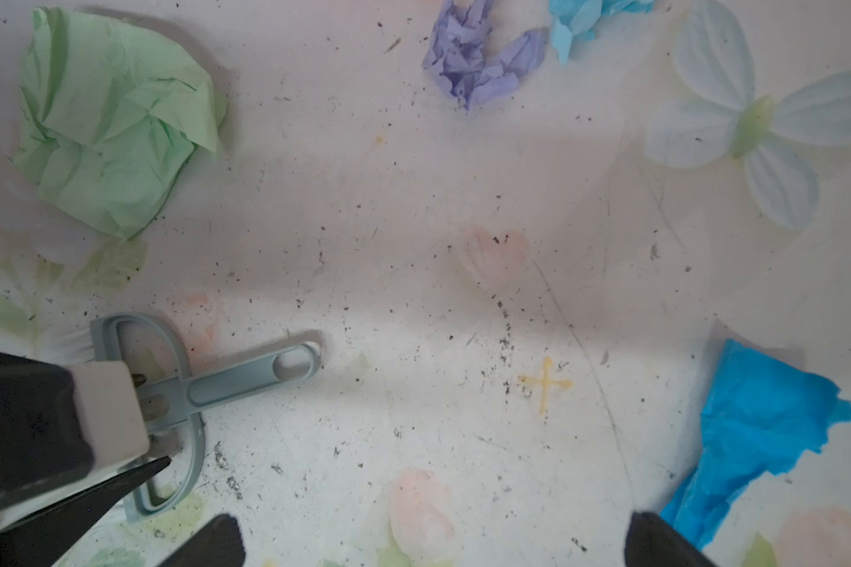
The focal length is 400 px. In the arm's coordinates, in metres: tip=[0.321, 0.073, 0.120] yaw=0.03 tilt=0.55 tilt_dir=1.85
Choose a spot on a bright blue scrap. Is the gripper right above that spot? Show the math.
Bright blue scrap: at (755, 437)
Going straight down, the gripper lands at: (462, 429)
Error right in the picture ≈ 0.132 m
Error up in the picture ≈ 0.001 m
Picture right, in the arm's axes = (cos(yaw), sin(yaw)) = (cos(0.03), sin(0.03)) = (1.000, 0.030)
Picture up, in the arm's axes = (-sin(yaw), cos(yaw)) = (-0.030, 1.000)
Move = error right × picture right + error up × picture up = 0.132 × (1.000, 0.030) + 0.001 × (-0.030, 1.000) = (0.132, 0.005) m
Target = tip + move = (0.321, 0.073) + (0.132, 0.005) = (0.453, 0.078) m
Length of the move = √(0.132² + 0.005²) = 0.132 m
Lined up (within 0.02 m)? 0.132 ≥ 0.02, so no
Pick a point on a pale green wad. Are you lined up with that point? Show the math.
Pale green wad: at (114, 118)
Going straight down, the gripper lands at: (462, 429)
Error right in the picture ≈ -0.186 m
Error up in the picture ≈ 0.157 m
Picture right, in the arm's axes = (cos(yaw), sin(yaw)) = (cos(0.03), sin(0.03)) = (1.000, 0.030)
Picture up, in the arm's axes = (-sin(yaw), cos(yaw)) = (-0.030, 1.000)
Move = error right × picture right + error up × picture up = -0.186 × (1.000, 0.030) + 0.157 × (-0.030, 1.000) = (-0.191, 0.151) m
Target = tip + move = (0.321, 0.073) + (-0.191, 0.151) = (0.130, 0.224) m
Length of the move = √((-0.191)² + 0.151²) = 0.243 m
Lined up (within 0.02 m)? 0.243 ≥ 0.02, so no
